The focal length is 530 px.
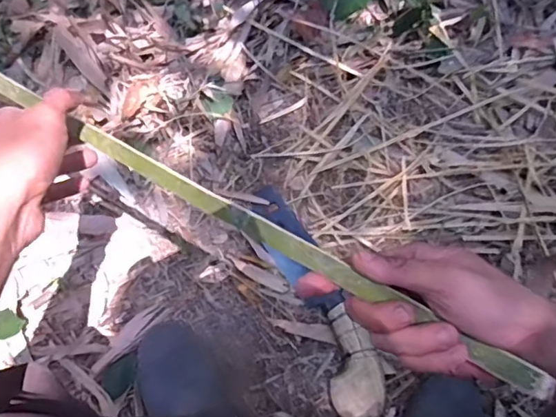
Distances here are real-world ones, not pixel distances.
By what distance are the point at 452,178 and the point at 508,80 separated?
0.831 ft

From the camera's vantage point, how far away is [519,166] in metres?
0.927

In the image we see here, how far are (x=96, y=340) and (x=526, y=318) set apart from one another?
0.565 metres

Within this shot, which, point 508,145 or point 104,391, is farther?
point 508,145

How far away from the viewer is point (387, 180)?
34.88 inches

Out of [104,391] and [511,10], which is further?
[511,10]

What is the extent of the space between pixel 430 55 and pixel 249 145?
1.323ft

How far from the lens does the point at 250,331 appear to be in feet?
2.441

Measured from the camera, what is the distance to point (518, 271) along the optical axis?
823 mm

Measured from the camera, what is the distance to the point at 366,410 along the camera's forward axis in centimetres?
68.9

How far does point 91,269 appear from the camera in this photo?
764 mm

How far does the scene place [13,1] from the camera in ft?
2.887

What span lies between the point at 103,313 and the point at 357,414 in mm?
369

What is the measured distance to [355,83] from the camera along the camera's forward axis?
976mm

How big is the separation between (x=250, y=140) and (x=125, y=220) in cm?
25.5

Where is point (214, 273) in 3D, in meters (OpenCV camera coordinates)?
(-0.095, 0.096, 0.776)

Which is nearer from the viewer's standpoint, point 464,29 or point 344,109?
point 344,109

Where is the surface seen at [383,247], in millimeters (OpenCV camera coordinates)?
(163, 61, 848)

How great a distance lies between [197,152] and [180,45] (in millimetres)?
220

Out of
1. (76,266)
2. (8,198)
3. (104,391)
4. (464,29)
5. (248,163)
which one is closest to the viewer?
(8,198)

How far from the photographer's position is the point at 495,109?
3.284ft

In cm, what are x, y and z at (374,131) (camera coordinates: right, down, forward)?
(16.6, -13.4, 94.4)

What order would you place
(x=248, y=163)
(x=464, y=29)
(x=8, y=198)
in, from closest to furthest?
1. (x=8, y=198)
2. (x=248, y=163)
3. (x=464, y=29)
